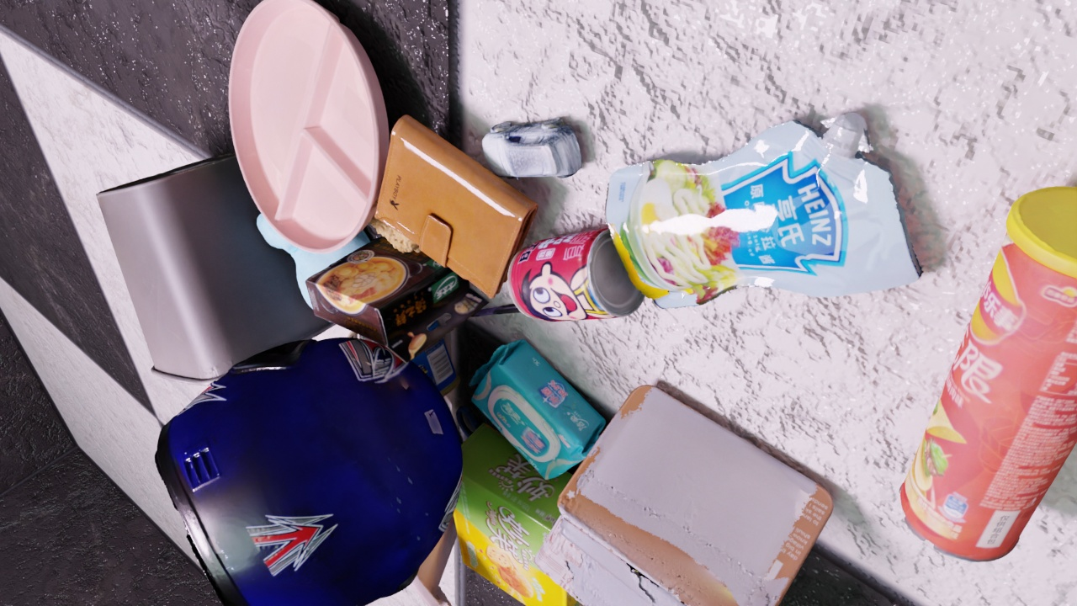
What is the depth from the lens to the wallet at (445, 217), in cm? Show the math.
Edge pixels: (385, 161), (517, 252)
Real span across the view ≈ 13.1 cm
Span in pixels = sqrt((517 - 385)^2 + (252 - 161)^2) = 160 px
Focal length ≈ 770 px
Depth = focal length * real span / span in pixels = 770 * 13.1 / 160 = 63.0 cm
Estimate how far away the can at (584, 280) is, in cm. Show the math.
Edge pixels: (509, 294), (643, 294)
Real span across the view ≈ 10.2 cm
Span in pixels = 643 - 509 = 134 px
Depth = focal length * real span / span in pixels = 770 * 10.2 / 134 = 58.6 cm
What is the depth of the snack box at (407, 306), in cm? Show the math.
Edge pixels: (307, 280), (486, 304)
Real span across the view ≈ 16.9 cm
Span in pixels = sqrt((486 - 307)^2 + (304 - 280)^2) = 181 px
Depth = focal length * real span / span in pixels = 770 * 16.9 / 181 = 71.9 cm
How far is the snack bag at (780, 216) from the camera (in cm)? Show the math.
Edge pixels: (619, 256), (894, 188)
Real span across the view ≈ 17.8 cm
Span in pixels = sqrt((894 - 619)^2 + (256 - 188)^2) = 283 px
Depth = focal length * real span / span in pixels = 770 * 17.8 / 283 = 48.4 cm
